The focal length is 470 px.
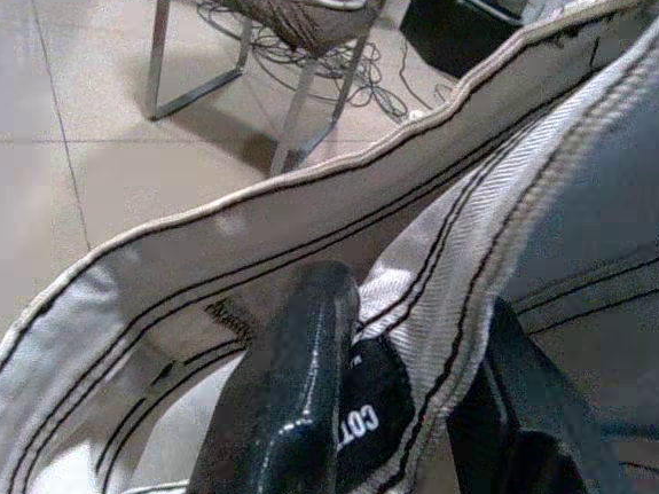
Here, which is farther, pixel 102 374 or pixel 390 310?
pixel 102 374

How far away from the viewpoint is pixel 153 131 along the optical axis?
43.72 inches

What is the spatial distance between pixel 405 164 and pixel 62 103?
1192mm

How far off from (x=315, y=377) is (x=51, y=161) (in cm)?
110.3

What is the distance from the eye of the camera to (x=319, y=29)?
92.4 cm

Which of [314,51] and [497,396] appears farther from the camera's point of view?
[314,51]

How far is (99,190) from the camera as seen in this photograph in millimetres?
975

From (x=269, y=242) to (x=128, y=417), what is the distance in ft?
0.23

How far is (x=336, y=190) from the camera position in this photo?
0.360ft

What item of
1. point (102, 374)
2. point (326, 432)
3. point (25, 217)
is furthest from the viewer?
point (25, 217)

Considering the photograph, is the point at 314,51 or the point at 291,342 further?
the point at 314,51

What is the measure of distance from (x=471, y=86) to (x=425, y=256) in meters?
0.04

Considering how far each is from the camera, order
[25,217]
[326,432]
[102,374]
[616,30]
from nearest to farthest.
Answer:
1. [326,432]
2. [616,30]
3. [102,374]
4. [25,217]

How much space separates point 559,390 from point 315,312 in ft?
0.12

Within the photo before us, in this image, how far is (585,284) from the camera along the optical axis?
9.7 centimetres

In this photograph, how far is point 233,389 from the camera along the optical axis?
66mm

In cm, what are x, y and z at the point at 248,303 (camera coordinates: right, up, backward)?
(-2.2, -1.5, -12.5)

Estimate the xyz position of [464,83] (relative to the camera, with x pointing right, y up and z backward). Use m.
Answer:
(0.030, 0.036, -0.100)

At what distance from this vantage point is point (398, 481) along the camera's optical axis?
0.238ft

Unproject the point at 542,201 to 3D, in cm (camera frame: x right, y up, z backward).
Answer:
(3.1, 0.7, -6.6)

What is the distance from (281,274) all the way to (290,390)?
5.9cm

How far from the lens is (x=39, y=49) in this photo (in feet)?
3.78

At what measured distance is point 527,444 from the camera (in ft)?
0.20
